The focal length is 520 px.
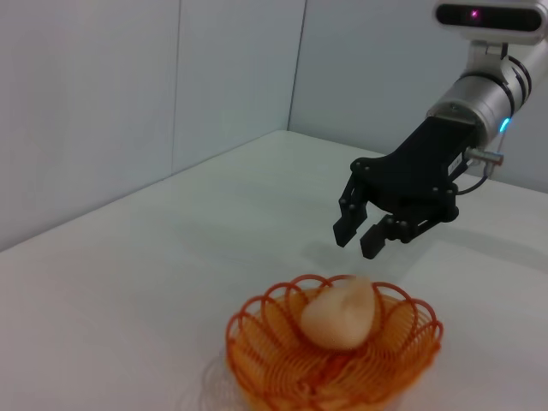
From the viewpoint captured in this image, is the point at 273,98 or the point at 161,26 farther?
the point at 273,98

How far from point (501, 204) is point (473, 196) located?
1.50 inches

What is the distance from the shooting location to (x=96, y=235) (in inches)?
19.56

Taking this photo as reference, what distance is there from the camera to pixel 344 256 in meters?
0.527

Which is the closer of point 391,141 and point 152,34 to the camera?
point 152,34

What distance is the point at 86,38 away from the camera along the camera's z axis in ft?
1.533

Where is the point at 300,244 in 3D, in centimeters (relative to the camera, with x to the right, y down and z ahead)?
(3.4, 3.8, 53.7)

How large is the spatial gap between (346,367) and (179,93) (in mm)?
385

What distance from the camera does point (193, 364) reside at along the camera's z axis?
1.166ft

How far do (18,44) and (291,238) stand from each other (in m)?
0.303

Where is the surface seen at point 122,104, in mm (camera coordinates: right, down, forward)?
(-149, -106, 534)

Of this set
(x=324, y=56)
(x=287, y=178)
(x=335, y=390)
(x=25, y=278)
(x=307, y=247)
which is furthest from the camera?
(x=324, y=56)

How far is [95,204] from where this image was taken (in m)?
0.547

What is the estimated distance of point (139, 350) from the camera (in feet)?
1.183

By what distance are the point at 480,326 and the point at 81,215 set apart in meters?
0.391

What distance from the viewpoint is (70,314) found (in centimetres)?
38.6

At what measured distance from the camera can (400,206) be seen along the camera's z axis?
40.0cm

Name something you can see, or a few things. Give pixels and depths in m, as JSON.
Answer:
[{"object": "basket", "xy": [249, 343], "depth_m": 0.369}, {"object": "pastry", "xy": [340, 312], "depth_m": 0.379}]
